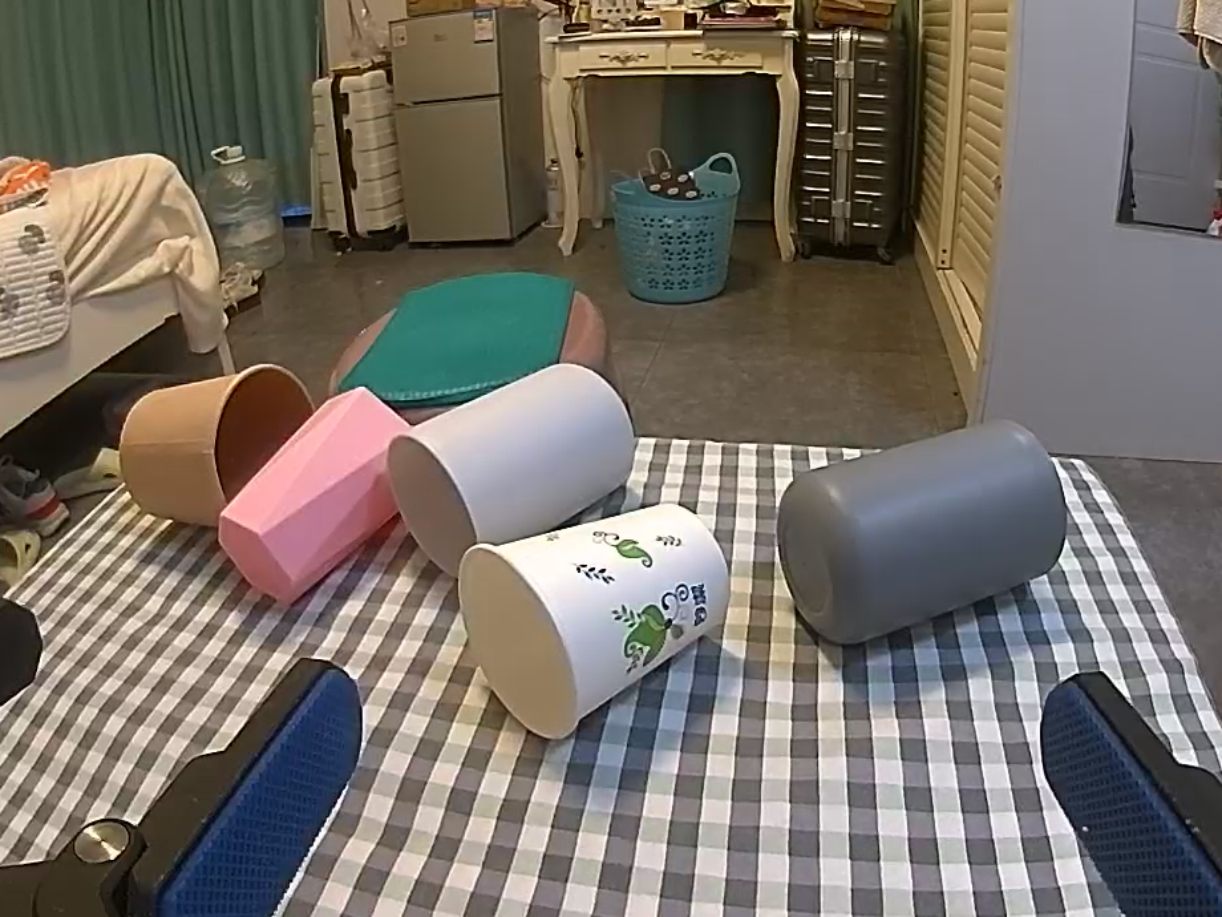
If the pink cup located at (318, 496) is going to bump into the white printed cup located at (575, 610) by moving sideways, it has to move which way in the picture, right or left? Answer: right
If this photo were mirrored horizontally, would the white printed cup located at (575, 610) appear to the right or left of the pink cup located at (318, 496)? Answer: left
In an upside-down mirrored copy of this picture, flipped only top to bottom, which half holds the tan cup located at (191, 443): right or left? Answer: left
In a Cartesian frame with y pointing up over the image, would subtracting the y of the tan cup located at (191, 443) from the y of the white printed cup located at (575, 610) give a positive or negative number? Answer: negative
